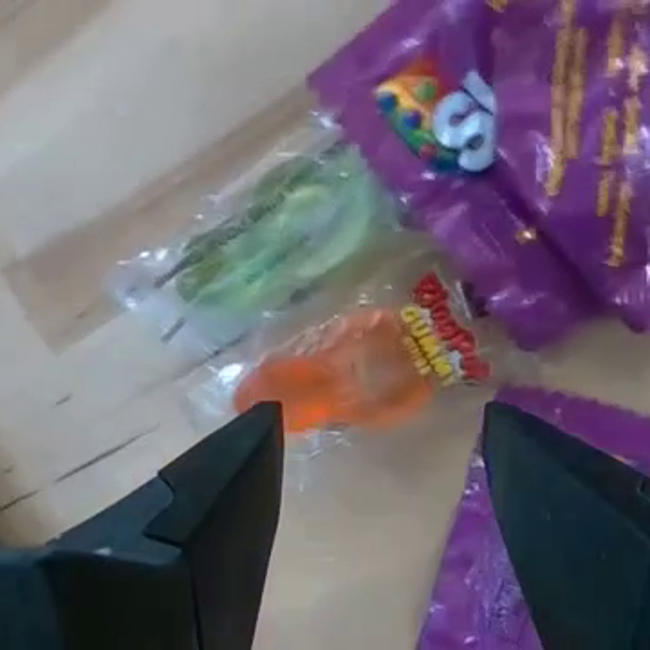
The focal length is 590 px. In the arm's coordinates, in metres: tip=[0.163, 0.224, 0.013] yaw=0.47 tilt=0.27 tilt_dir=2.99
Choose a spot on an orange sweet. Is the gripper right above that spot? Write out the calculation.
Orange sweet: at (352, 371)
Spot straight below the gripper: (401, 407)
Offset right in the picture ≈ -0.011 m
Offset up in the picture ≈ 0.008 m
Picture right, in the arm's axes = (cos(yaw), sin(yaw)) = (cos(0.47), sin(0.47)) = (0.892, 0.453)
Picture up, in the arm's axes = (-sin(yaw), cos(yaw)) = (-0.453, 0.892)
Move = offset right · picture right + offset up · picture up = -0.011 · (0.892, 0.453) + 0.008 · (-0.453, 0.892) = (-0.013, 0.002) m
New position = tip + move = (0.163, 0.224) + (-0.013, 0.002) = (0.150, 0.226) m
Length of the move = √((-0.013)² + 0.002²) = 0.013 m
Lined up (within 0.02 m)? 0.013 < 0.02, so yes
